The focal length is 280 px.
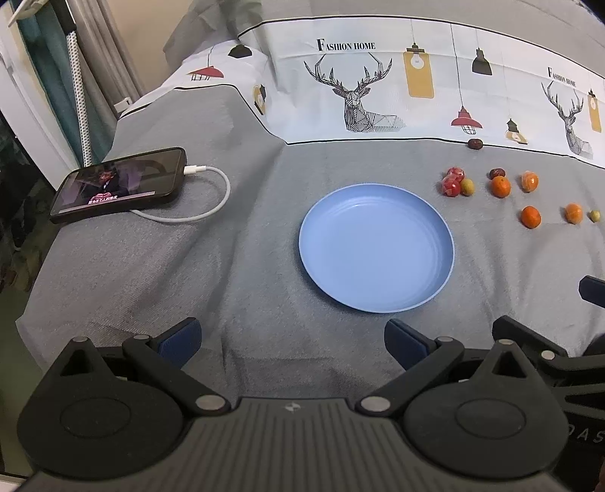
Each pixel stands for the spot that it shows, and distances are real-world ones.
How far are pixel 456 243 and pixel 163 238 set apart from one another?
0.357m

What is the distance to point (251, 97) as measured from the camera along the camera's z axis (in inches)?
16.89

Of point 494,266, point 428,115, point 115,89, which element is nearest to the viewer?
point 494,266

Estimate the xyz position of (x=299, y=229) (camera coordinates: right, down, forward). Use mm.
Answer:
(6, -31, 381)

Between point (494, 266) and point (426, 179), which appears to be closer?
point (494, 266)

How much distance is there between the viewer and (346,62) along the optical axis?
1.627 ft

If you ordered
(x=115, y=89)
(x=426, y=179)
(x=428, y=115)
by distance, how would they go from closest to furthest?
(x=426, y=179) → (x=428, y=115) → (x=115, y=89)

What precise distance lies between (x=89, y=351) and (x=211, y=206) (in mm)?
202

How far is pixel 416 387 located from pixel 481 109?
2.187ft

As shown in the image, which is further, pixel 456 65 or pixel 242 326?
pixel 456 65

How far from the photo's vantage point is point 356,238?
0.363 metres

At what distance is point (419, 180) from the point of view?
1.381 ft

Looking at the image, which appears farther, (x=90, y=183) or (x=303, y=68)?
(x=303, y=68)

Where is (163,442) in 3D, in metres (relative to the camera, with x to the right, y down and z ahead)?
(-0.026, 0.038, 0.043)

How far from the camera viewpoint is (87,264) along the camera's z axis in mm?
196

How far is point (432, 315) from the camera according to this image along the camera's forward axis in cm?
29.2

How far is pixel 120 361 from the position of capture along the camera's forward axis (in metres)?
0.079

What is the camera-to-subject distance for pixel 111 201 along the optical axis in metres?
0.221

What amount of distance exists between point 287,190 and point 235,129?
124 millimetres

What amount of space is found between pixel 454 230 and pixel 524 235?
12.8cm

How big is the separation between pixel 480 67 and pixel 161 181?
0.679 metres

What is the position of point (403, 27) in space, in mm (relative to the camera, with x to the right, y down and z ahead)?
(234, -487, 428)

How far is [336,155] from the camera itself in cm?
47.6
